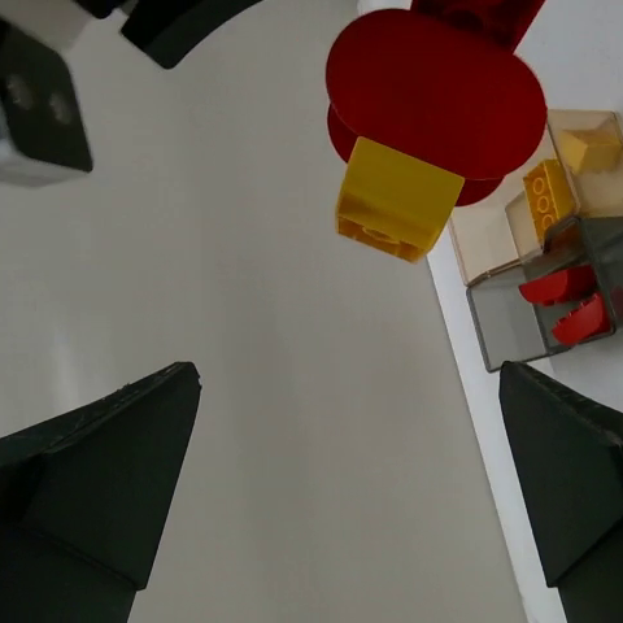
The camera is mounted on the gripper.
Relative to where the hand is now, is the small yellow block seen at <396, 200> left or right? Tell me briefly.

It's right for the small yellow block seen at <396, 200>.

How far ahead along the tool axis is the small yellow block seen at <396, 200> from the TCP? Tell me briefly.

The small yellow block seen at <396, 200> is 3.5 cm ahead.

